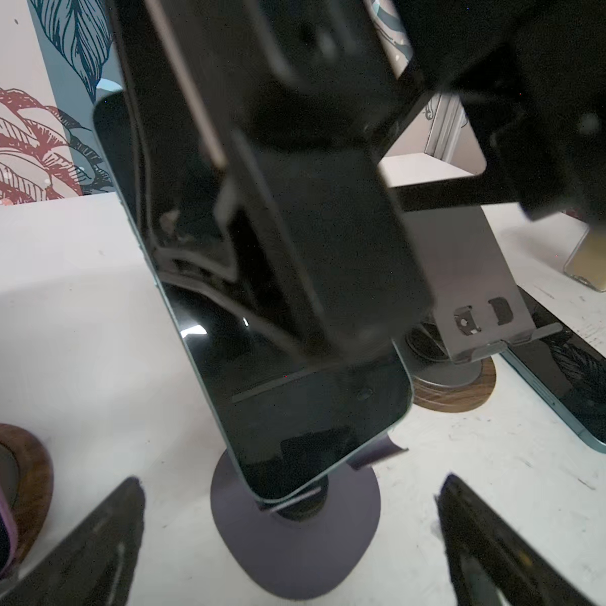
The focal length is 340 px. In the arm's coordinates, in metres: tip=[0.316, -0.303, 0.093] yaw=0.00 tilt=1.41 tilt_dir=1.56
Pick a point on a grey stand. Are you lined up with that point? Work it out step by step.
Grey stand: pixel (292, 556)
Going straight down, the gripper lands at: (272, 593)
Gap right in the image ≈ 0.009 m
Gap up in the image ≈ 0.013 m
Image right, in the arm's axes = (cos(yaw), sin(yaw)) = (cos(0.00), sin(0.00)) = (1.000, 0.000)
Image up, in the arm's axes = (-sin(yaw), cos(yaw)) = (0.000, 1.000)
Move = gap right × image right + gap up × image up = 0.009 × (1.000, 0.000) + 0.013 × (0.000, 1.000) = (0.009, 0.013) m
Goal = tip + move = (0.316, -0.303) + (0.009, 0.013) = (0.325, -0.290) m
Distance to move = √(0.009² + 0.013²) = 0.016 m
Lined up (within 0.02 m)? 0.016 < 0.02, so yes
